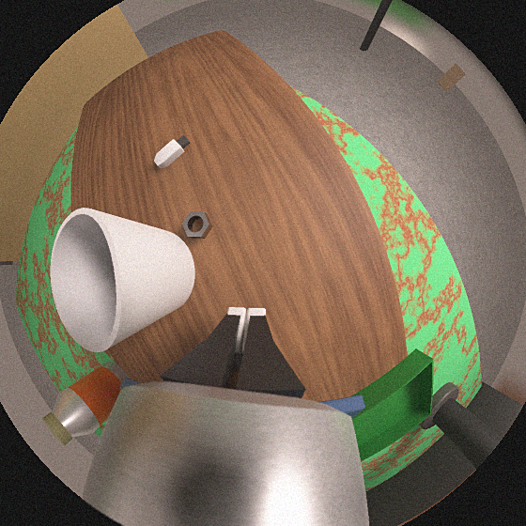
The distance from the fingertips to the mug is 6.1 cm.
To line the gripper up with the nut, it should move 4.9 cm left and 3.8 cm up.
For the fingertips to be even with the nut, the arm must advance 5.7 cm.
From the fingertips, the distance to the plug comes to 14.8 cm.
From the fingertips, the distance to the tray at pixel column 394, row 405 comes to 23.1 cm.
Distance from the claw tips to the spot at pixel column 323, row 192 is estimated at 11.2 cm.
